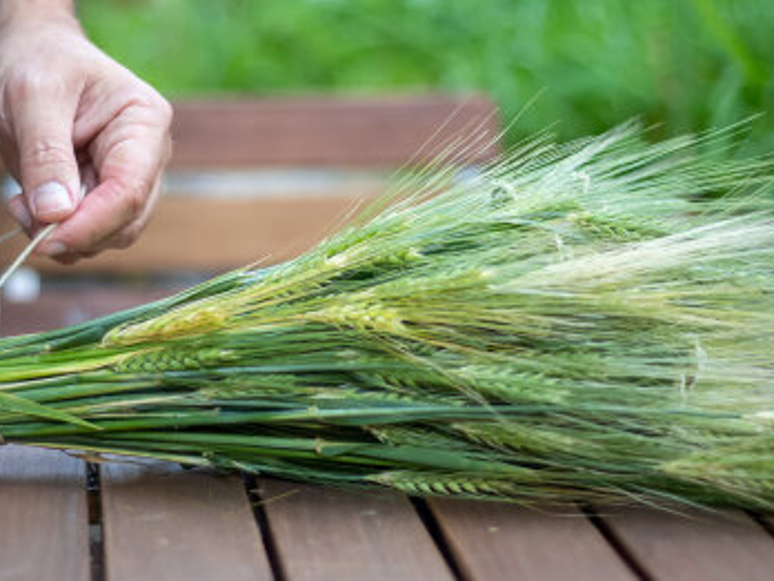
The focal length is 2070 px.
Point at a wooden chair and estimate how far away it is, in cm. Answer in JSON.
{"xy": [254, 192], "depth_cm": 198.1}
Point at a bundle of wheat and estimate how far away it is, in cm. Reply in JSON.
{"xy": [499, 363], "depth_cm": 103.3}
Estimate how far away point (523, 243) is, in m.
1.05
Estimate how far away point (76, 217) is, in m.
1.08
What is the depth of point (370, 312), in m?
1.02
